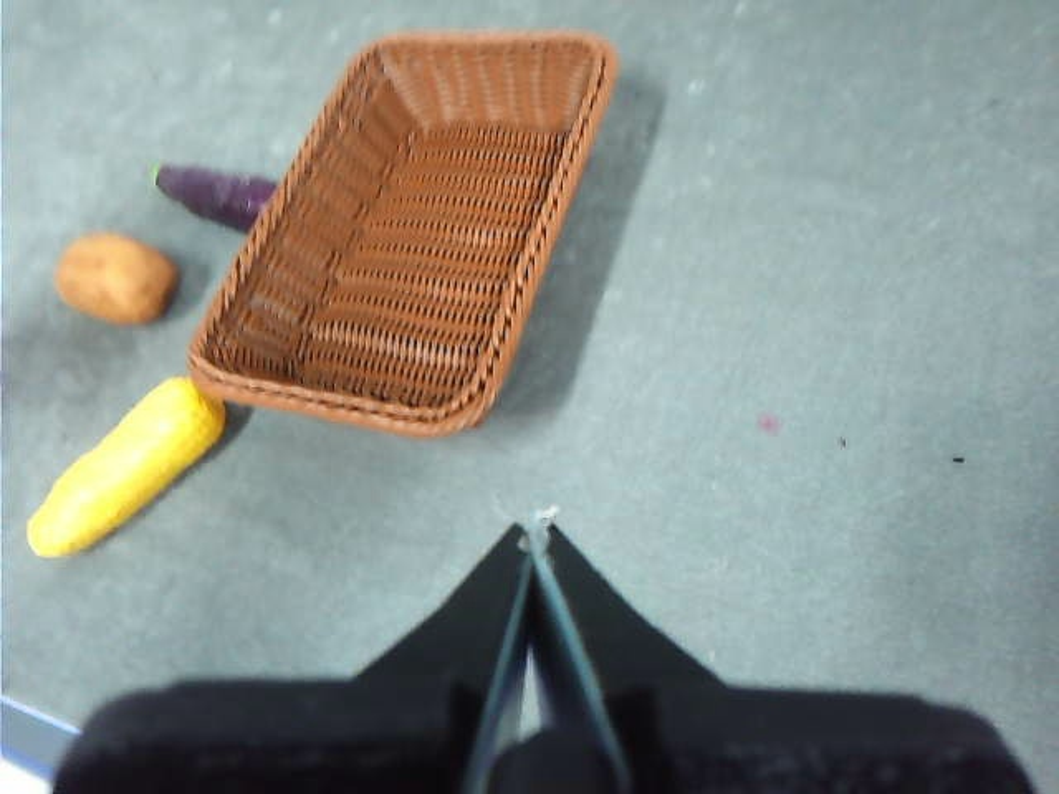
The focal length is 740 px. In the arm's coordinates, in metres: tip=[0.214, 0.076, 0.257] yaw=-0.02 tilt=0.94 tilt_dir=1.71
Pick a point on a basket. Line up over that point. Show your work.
Basket: at (416, 224)
Spot straight below the gripper: (653, 732)
Error right in the picture ≈ -0.137 m
Error up in the picture ≈ 0.320 m
Picture right, in the arm's axes = (cos(yaw), sin(yaw)) = (cos(-0.02), sin(-0.02)) = (1.000, -0.020)
Picture up, in the arm's axes = (-sin(yaw), cos(yaw)) = (0.020, 1.000)
Move = error right * picture right + error up * picture up = -0.137 * (1.000, -0.020) + 0.320 * (0.020, 1.000) = (-0.131, 0.323) m
Target = tip + move = (0.214, 0.076) + (-0.131, 0.323) = (0.083, 0.399) m
Distance to move = sqrt((-0.131)^2 + 0.323^2) = 0.349 m
Lined up before the move (within 0.02 m)? 0.349 >= 0.02, so no
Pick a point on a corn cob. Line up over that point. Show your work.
Corn cob: at (126, 465)
Spot straight below the gripper: (653, 732)
Error right in the picture ≈ -0.290 m
Error up in the picture ≈ 0.142 m
Picture right, in the arm's axes = (cos(yaw), sin(yaw)) = (cos(-0.02), sin(-0.02)) = (1.000, -0.020)
Picture up, in the arm's axes = (-sin(yaw), cos(yaw)) = (0.020, 1.000)
Move = error right * picture right + error up * picture up = -0.290 * (1.000, -0.020) + 0.142 * (0.020, 1.000) = (-0.287, 0.148) m
Target = tip + move = (0.214, 0.076) + (-0.287, 0.148) = (-0.073, 0.224) m
Distance to move = sqrt((-0.287)^2 + 0.148^2) = 0.323 m
Lined up before the move (within 0.02 m)? 0.323 >= 0.02, so no
